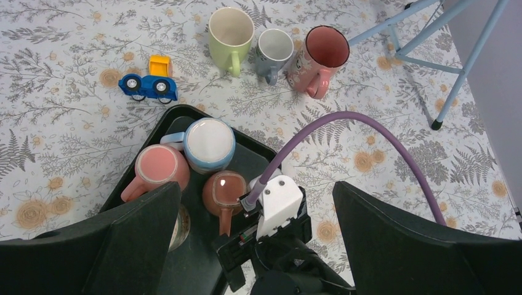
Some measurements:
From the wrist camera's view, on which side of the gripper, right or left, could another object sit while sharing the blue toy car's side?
Left.
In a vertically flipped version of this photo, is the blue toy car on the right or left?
Left.
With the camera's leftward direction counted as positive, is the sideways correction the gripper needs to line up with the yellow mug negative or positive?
Positive.
